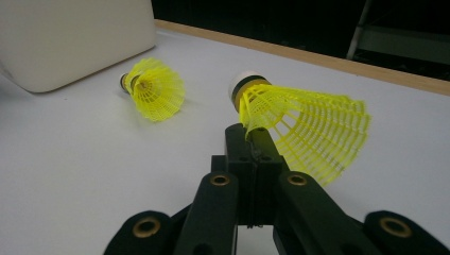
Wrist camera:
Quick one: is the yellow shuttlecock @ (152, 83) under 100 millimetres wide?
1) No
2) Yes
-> 2)
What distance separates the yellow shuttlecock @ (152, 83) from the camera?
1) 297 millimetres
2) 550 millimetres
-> 1)
